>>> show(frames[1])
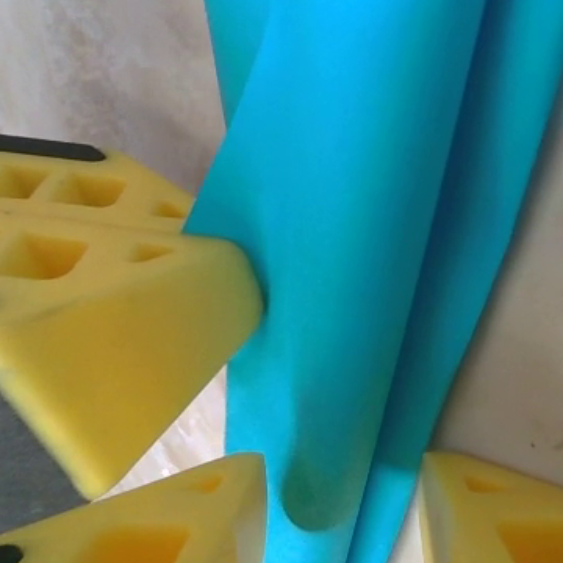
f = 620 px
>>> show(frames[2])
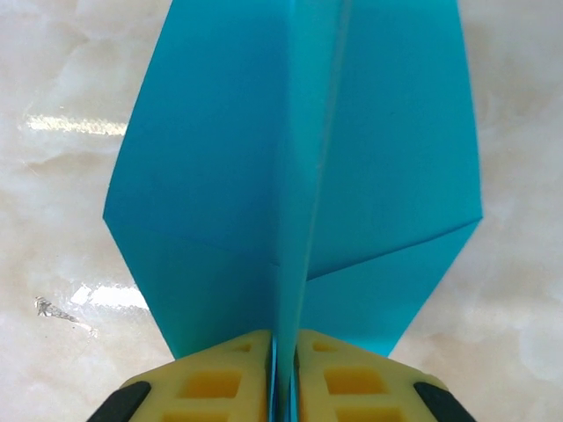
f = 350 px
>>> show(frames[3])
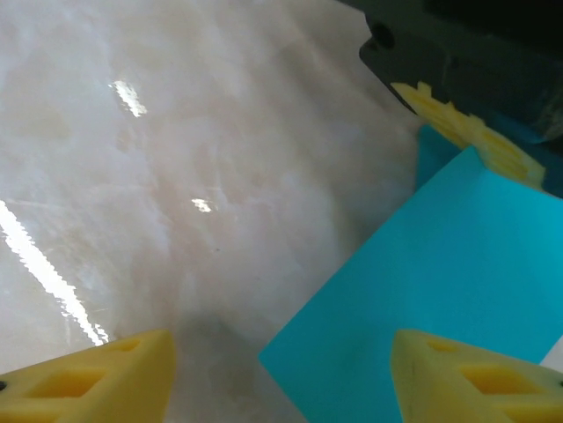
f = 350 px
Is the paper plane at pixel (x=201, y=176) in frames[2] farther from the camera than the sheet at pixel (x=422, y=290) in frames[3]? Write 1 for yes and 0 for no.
0

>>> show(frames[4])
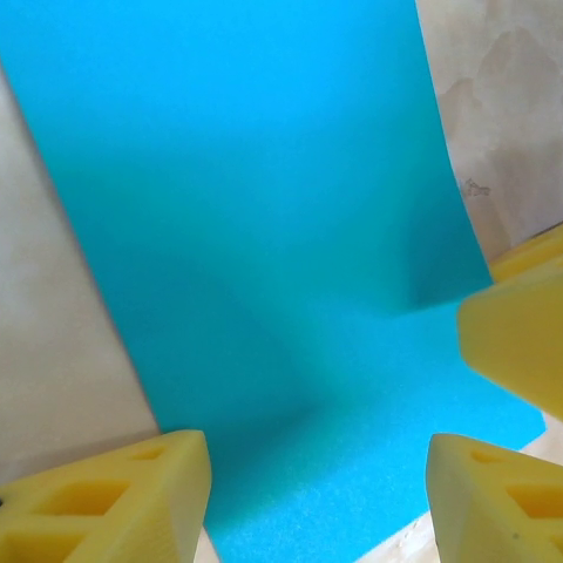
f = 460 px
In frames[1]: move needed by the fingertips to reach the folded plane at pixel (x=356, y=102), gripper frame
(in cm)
right by 0.1 cm / up by 5.8 cm / back by 0.2 cm

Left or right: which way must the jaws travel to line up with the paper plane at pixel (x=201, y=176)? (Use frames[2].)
left

